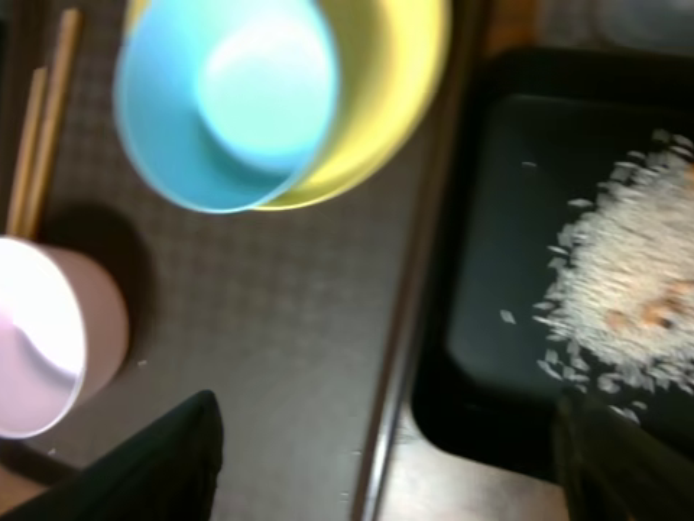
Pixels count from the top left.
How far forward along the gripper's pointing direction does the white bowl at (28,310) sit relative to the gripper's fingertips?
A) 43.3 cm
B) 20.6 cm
B
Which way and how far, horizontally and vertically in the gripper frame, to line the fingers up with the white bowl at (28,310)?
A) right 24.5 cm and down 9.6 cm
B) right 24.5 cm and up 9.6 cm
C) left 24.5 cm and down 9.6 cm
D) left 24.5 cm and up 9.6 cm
C
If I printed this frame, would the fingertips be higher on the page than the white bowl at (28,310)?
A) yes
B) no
B
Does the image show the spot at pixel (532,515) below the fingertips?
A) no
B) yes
B
